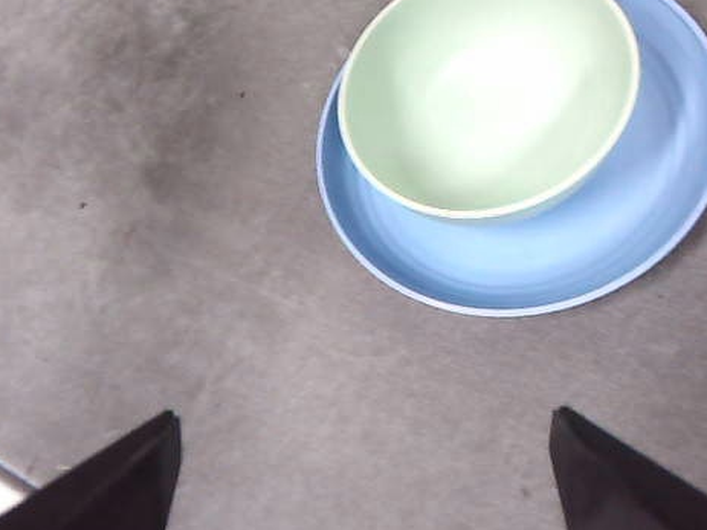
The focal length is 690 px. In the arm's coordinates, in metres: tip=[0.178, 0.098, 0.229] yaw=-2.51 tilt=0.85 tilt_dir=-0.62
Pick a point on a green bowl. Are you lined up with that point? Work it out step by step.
Green bowl: at (490, 84)
Going straight down, the gripper lands at: (521, 519)
Gap right in the picture: about 0.005 m (measured parallel to the ground, though from here the point appears left of the landing spot)
Gap up in the picture: about 0.227 m
Picture right, in the arm's axes = (cos(yaw), sin(yaw)) = (cos(-2.51), sin(-2.51)) = (-0.807, -0.590)
Picture up, in the arm's axes = (-sin(yaw), cos(yaw)) = (0.590, -0.807)
Move = gap right * picture right + gap up * picture up = 0.005 * (-0.807, -0.590) + 0.227 * (0.590, -0.807) = (0.130, -0.186) m
New position = tip + move = (0.178, 0.098) + (0.130, -0.186) = (0.308, -0.088) m
Distance to move = sqrt(0.130^2 + (-0.186)^2) = 0.227 m
Lined up (within 0.02 m)? 0.227 >= 0.02, so no
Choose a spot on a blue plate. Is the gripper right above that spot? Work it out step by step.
Blue plate: at (555, 260)
Going straight down, the gripper lands at: (521, 519)
Gap right in the picture: about 0.028 m
Gap up in the picture: about 0.117 m
Picture right, in the arm's axes = (cos(yaw), sin(yaw)) = (cos(-2.51), sin(-2.51)) = (-0.807, -0.590)
Picture up, in the arm's axes = (-sin(yaw), cos(yaw)) = (0.590, -0.807)
Move = gap right * picture right + gap up * picture up = 0.028 * (-0.807, -0.590) + 0.117 * (0.590, -0.807) = (0.046, -0.111) m
New position = tip + move = (0.178, 0.098) + (0.046, -0.111) = (0.224, -0.013) m
Distance to move = sqrt(0.046^2 + (-0.111)^2) = 0.120 m
Lined up (within 0.02 m)? 0.120 >= 0.02, so no
